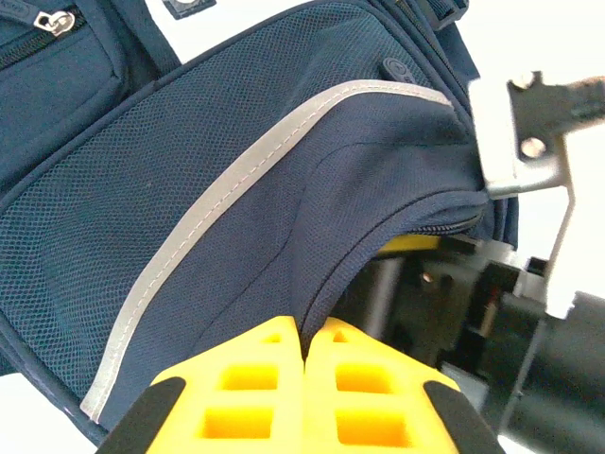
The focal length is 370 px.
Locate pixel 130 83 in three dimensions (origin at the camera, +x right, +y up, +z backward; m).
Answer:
(-0.086, 0.072, -0.185)

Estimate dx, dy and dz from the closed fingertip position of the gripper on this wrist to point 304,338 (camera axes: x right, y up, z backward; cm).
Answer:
(0.0, 0.5, 1.2)

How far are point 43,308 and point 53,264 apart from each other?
0.020 m

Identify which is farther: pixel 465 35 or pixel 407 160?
pixel 465 35

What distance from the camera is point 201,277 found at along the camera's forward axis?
5.53 inches

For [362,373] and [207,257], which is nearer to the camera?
[362,373]

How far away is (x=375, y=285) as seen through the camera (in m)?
0.105

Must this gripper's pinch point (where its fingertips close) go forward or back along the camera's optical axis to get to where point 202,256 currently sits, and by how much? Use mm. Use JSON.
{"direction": "forward", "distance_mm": 47}

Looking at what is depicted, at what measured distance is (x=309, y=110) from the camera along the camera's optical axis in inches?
5.37

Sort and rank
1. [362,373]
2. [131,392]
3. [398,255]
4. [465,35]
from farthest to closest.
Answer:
[465,35], [131,392], [398,255], [362,373]

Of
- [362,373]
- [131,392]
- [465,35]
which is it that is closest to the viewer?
[362,373]

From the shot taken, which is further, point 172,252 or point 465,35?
point 465,35

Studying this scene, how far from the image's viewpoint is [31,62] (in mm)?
176

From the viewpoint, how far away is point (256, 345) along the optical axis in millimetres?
77

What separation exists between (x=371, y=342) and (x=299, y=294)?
2.3 cm

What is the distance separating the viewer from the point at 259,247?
0.135 m

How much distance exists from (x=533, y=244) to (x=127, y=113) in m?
0.308

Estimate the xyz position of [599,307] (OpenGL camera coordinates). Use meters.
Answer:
(0.089, -0.024, -0.108)

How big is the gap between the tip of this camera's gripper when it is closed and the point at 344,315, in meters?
0.018

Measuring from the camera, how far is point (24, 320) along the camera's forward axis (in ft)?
0.514

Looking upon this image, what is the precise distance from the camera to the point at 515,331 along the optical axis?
3.59 inches

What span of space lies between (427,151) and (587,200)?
0.047 metres

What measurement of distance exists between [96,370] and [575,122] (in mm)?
196

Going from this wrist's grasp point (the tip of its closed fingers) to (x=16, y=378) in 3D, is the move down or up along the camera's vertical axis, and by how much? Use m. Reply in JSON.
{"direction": "down", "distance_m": 0.071}

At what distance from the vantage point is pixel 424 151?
12.3cm

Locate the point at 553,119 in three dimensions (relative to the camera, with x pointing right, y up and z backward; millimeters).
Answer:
(71, 30, -103)

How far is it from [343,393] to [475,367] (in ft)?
0.180
